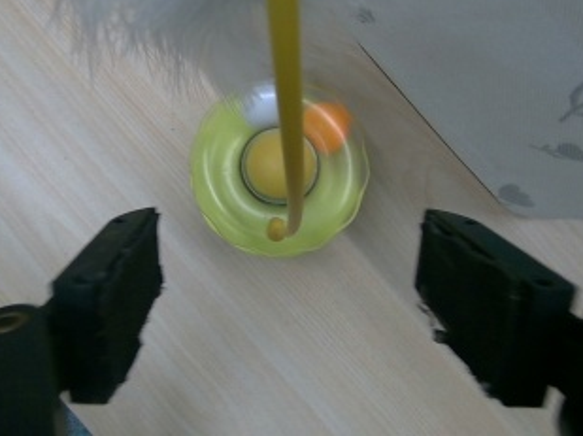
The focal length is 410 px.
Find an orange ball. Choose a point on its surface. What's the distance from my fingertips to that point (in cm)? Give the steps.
Where the fingertips would meet: pixel (284, 233), depth ~ 11.2 cm
Orange ball: pixel (327, 116), depth ~ 20.2 cm
Forward = object depth - fingertip depth = 20.2 - 11.2 = 9.0 cm
Right of the fingertips ~ 2.8 cm
Down from the fingertips ~ -5.2 cm
Total distance = sqrt(forward**2 + right**2 + down**2) = sqrt(9.0**2 + 2.8**2 + (-5.2)**2) = 10.8 cm
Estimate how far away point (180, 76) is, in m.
0.25
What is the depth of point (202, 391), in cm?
24.3
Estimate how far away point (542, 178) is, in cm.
19.7
